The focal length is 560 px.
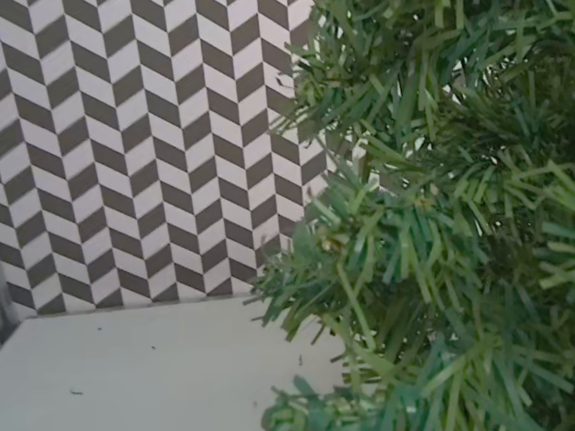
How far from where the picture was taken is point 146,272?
23.10 inches

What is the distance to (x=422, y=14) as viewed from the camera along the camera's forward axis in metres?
0.136

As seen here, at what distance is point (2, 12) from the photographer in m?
0.488

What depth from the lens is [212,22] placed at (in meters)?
0.485

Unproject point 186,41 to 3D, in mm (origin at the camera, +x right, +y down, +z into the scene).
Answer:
(-82, -141, 494)

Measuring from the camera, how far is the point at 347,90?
0.510ft

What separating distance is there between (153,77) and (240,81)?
0.072 m

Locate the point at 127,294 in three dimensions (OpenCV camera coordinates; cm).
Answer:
(-14.1, 6.5, 59.4)

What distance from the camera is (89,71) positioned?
0.506m

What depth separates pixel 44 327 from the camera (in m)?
0.544

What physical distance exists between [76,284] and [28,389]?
0.403 feet

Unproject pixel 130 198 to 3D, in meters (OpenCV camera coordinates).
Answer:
(-0.133, -0.018, 0.556)

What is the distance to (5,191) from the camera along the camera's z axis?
555mm

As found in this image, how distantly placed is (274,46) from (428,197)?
38.2cm

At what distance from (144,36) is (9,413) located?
10.76 inches

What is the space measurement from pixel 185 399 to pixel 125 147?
21.0 centimetres

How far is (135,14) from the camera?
1.589 feet
